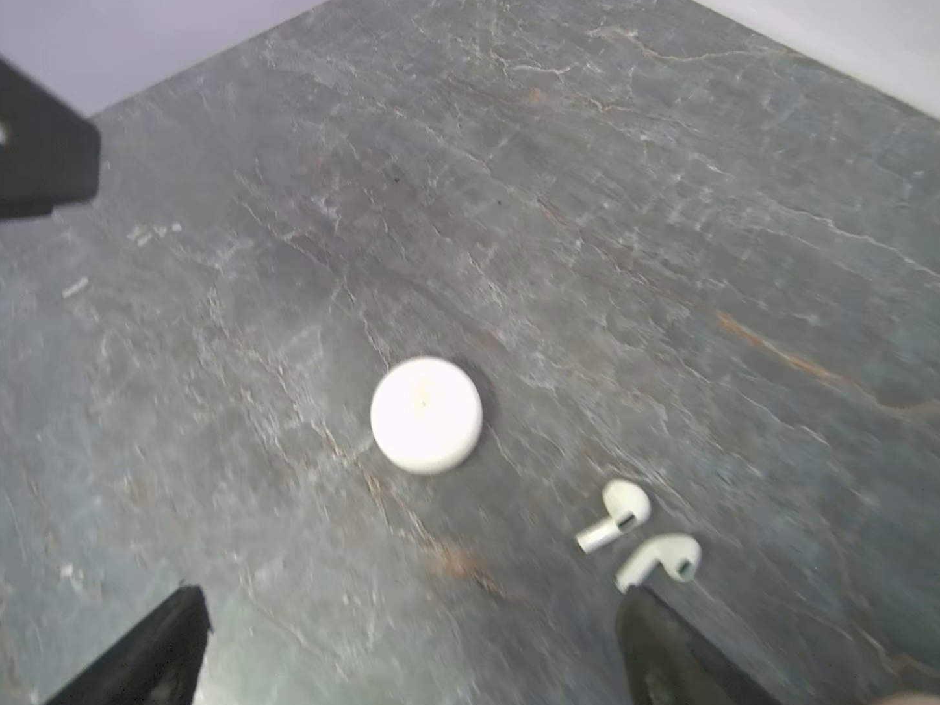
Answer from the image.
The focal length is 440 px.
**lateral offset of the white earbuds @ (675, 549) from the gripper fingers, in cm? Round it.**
Right: 10 centimetres.

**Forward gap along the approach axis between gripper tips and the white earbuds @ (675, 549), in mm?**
57 millimetres.

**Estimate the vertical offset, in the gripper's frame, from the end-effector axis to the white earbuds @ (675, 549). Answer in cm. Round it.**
Down: 5 centimetres.

